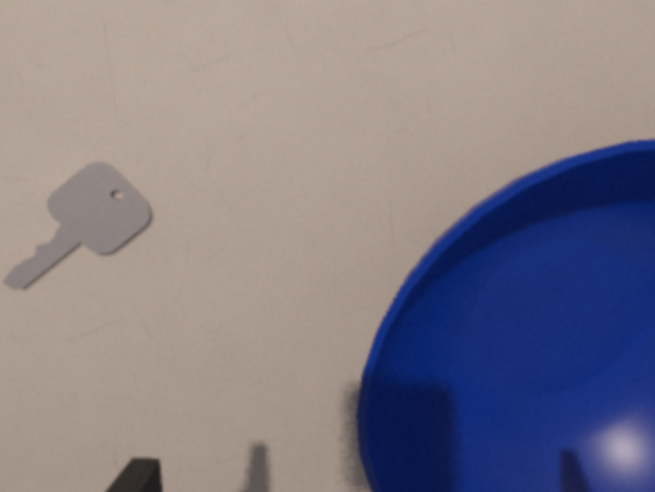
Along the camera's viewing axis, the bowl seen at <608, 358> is 247 mm out.
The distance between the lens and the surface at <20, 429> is 248 mm.
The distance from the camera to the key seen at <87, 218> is 213 mm.
